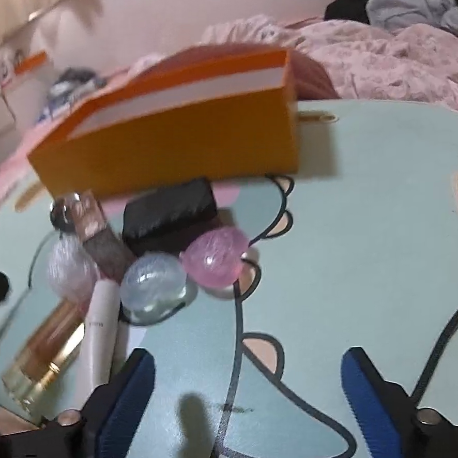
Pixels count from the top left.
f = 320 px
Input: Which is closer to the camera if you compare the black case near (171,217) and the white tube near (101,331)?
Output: The white tube
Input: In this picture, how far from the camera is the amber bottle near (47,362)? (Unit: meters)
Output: 0.146 meters
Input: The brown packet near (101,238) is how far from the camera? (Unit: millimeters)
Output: 164 millimeters
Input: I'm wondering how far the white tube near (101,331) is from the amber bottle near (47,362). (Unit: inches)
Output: 1.7 inches
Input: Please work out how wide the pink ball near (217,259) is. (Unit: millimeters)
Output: 37 millimeters
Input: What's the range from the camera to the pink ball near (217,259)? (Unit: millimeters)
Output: 165 millimeters
